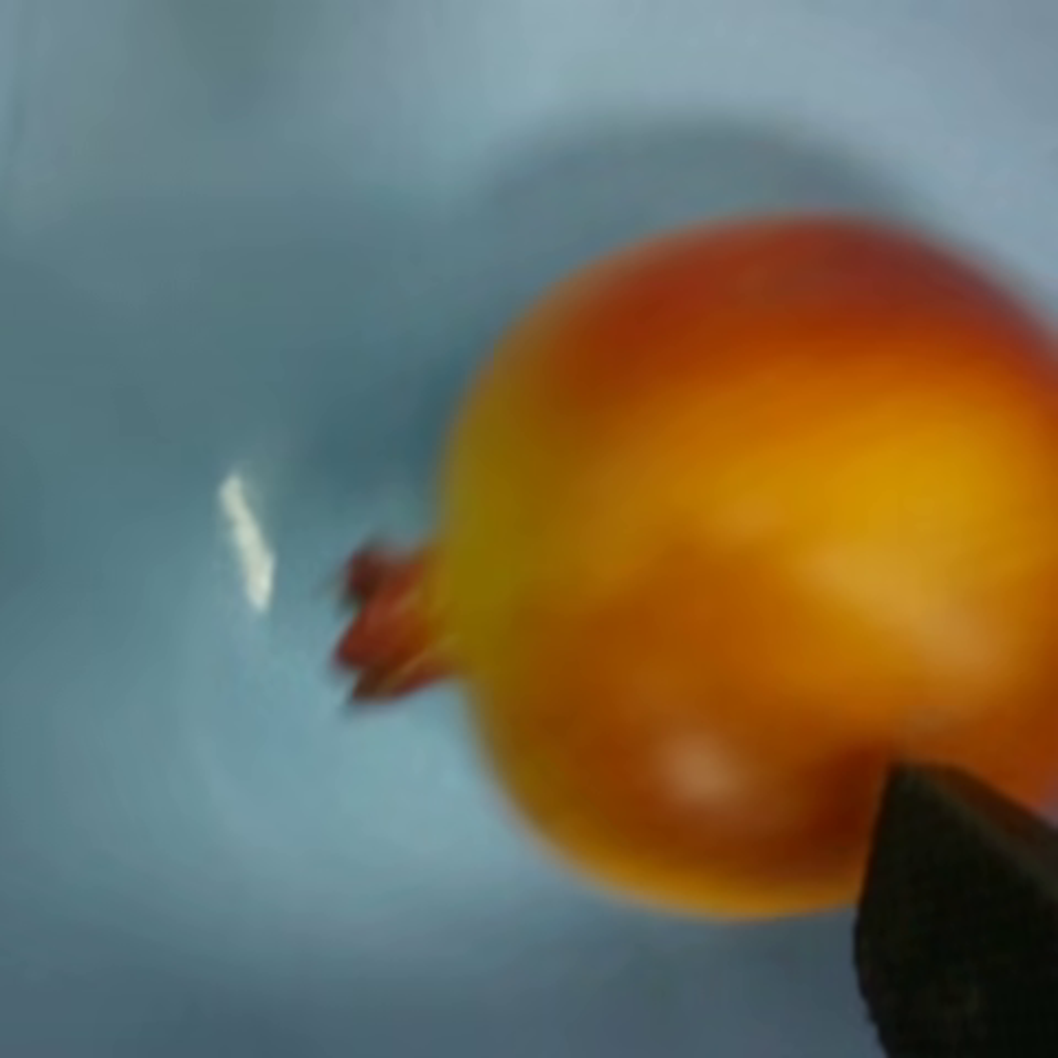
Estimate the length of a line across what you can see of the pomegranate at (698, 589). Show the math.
Physical span ≈ 7.4 cm
Edge pixels: (698, 230), (698, 911)
Apparent span = 911 - 230 = 681 px
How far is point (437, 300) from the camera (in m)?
0.194
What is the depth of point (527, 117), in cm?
18.2
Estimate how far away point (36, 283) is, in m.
0.174
